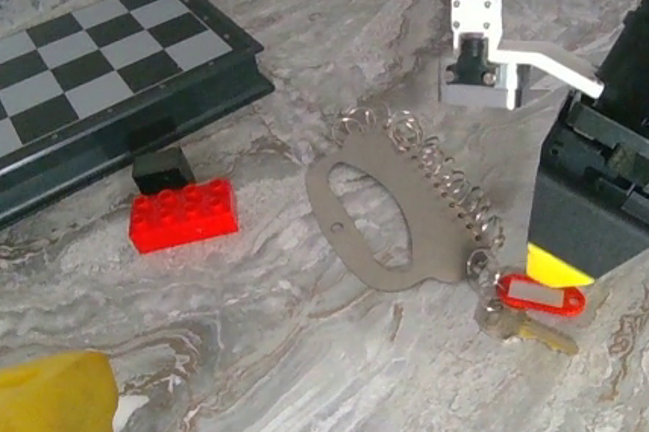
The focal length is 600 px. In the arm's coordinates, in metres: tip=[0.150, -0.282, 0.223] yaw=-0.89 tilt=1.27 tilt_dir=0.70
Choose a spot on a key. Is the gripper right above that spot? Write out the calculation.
Key: pixel (504, 322)
Spot straight below the gripper: below the image
Offset right in the image: about 0.039 m
Offset up in the image: about 0.136 m
Image right, in the arm's axes = (cos(yaw), sin(yaw)) = (cos(-0.89), sin(-0.89)) = (0.629, -0.777)
Image up, in the arm's axes = (-sin(yaw), cos(yaw)) = (0.777, 0.629)
Move = offset right * image right + offset up * image up = 0.039 * (0.629, -0.777) + 0.136 * (0.777, 0.629) = (0.130, 0.055) m
New position = tip + move = (0.150, -0.282) + (0.130, 0.055) = (0.280, -0.227) m
Length of the move = sqrt(0.130^2 + 0.055^2) = 0.141 m
Lined up (within 0.02 m)? 0.141 >= 0.02, so no
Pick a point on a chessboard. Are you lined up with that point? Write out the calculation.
Chessboard: pixel (41, 109)
Spot straight below the gripper: below the image
Offset right in the image: about -0.273 m
Offset up in the image: about 0.292 m
Image right, in the arm's axes = (cos(yaw), sin(yaw)) = (cos(-0.89), sin(-0.89)) = (0.629, -0.777)
Image up, in the arm's axes = (-sin(yaw), cos(yaw)) = (0.777, 0.629)
Move = offset right * image right + offset up * image up = -0.273 * (0.629, -0.777) + 0.292 * (0.777, 0.629) = (0.055, 0.396) m
New position = tip + move = (0.150, -0.282) + (0.055, 0.396) = (0.205, 0.114) m
Length of the move = sqrt(0.055^2 + 0.396^2) = 0.400 m
Lined up (within 0.02 m)? 0.400 >= 0.02, so no
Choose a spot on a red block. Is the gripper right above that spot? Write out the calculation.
Red block: pixel (193, 214)
Spot straight below the gripper: below the image
Offset right in the image: about -0.146 m
Offset up in the image: about 0.206 m
Image right, in the arm's axes = (cos(yaw), sin(yaw)) = (cos(-0.89), sin(-0.89)) = (0.629, -0.777)
Image up, in the arm's axes = (-sin(yaw), cos(yaw)) = (0.777, 0.629)
Move = offset right * image right + offset up * image up = -0.146 * (0.629, -0.777) + 0.206 * (0.777, 0.629) = (0.068, 0.243) m
New position = tip + move = (0.150, -0.282) + (0.068, 0.243) = (0.218, -0.039) m
Length of the move = sqrt(0.068^2 + 0.243^2) = 0.252 m
Lined up (within 0.02 m)? 0.252 >= 0.02, so no
